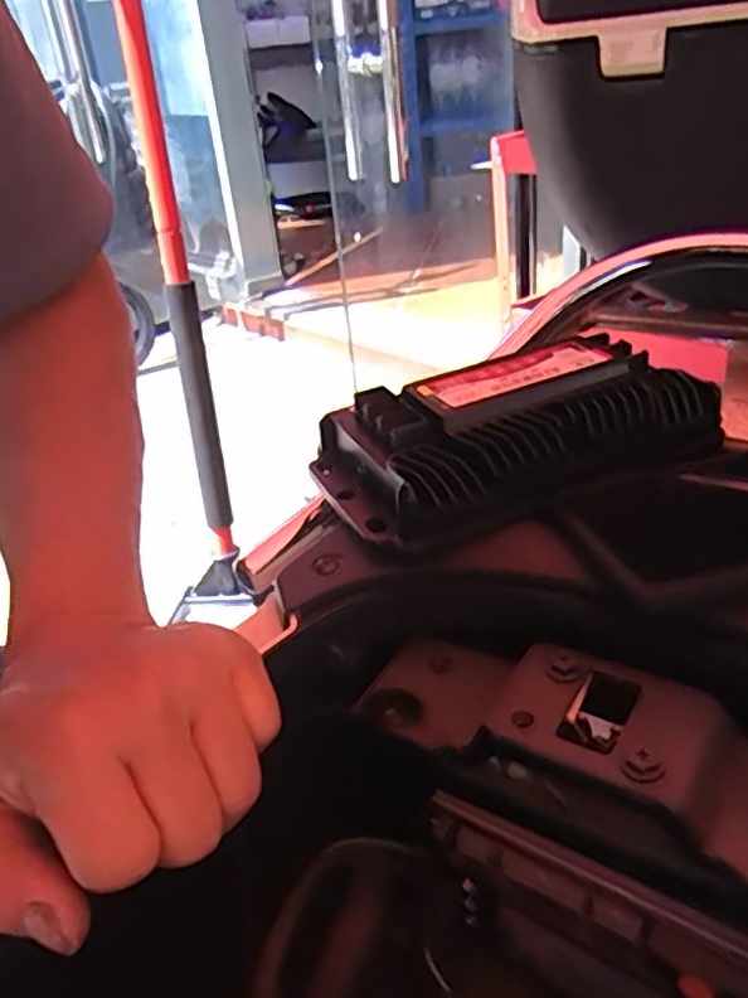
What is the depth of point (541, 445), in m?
0.325
